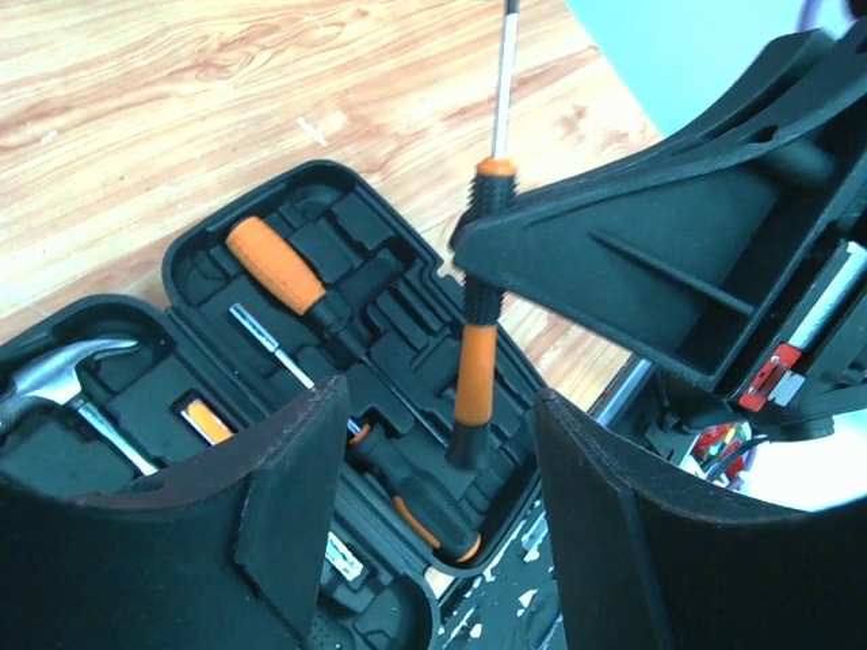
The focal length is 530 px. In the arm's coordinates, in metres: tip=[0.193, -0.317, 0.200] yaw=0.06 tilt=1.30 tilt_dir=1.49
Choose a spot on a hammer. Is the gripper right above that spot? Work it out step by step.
Hammer: at (49, 378)
Spot straight below the gripper: (293, 470)
Error right in the picture ~ -0.123 m
Error up in the picture ~ 0.026 m
Picture right, in the arm's axes = (cos(yaw), sin(yaw)) = (cos(0.06), sin(0.06)) = (0.998, 0.060)
Picture up, in the arm's axes = (-sin(yaw), cos(yaw)) = (-0.060, 0.998)
Move = error right * picture right + error up * picture up = -0.123 * (0.998, 0.060) + 0.026 * (-0.060, 0.998) = (-0.124, 0.019) m
Goal = tip + move = (0.193, -0.317) + (-0.124, 0.019) = (0.069, -0.298) m
Length of the move = sqrt((-0.124)**2 + 0.019**2) = 0.125 m
Lined up (within 0.02 m)? 0.125 >= 0.02, so no
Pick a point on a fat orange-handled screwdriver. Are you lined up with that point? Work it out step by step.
Fat orange-handled screwdriver: at (260, 249)
Spot straight below the gripper: (293, 470)
Error right in the picture ~ -0.042 m
Error up in the picture ~ 0.115 m
Picture right, in the arm's axes = (cos(yaw), sin(yaw)) = (cos(0.06), sin(0.06)) = (0.998, 0.060)
Picture up, in the arm's axes = (-sin(yaw), cos(yaw)) = (-0.060, 0.998)
Move = error right * picture right + error up * picture up = -0.042 * (0.998, 0.060) + 0.115 * (-0.060, 0.998) = (-0.049, 0.112) m
Goal = tip + move = (0.193, -0.317) + (-0.049, 0.112) = (0.144, -0.205) m
Length of the move = sqrt((-0.049)**2 + 0.112**2) = 0.122 m
Lined up (within 0.02 m)? 0.122 >= 0.02, so no
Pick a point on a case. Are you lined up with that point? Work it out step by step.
Case: at (389, 298)
Spot straight below the gripper: (293, 470)
Error right in the picture ~ 0.041 m
Error up in the picture ~ 0.108 m
Picture right, in the arm's axes = (cos(yaw), sin(yaw)) = (cos(0.06), sin(0.06)) = (0.998, 0.060)
Picture up, in the arm's axes = (-sin(yaw), cos(yaw)) = (-0.060, 0.998)
Move = error right * picture right + error up * picture up = 0.041 * (0.998, 0.060) + 0.108 * (-0.060, 0.998) = (0.034, 0.110) m
Goal = tip + move = (0.193, -0.317) + (0.034, 0.110) = (0.227, -0.207) m
Length of the move = sqrt(0.034**2 + 0.110**2) = 0.115 m
Lined up (within 0.02 m)? 0.115 >= 0.02, so no
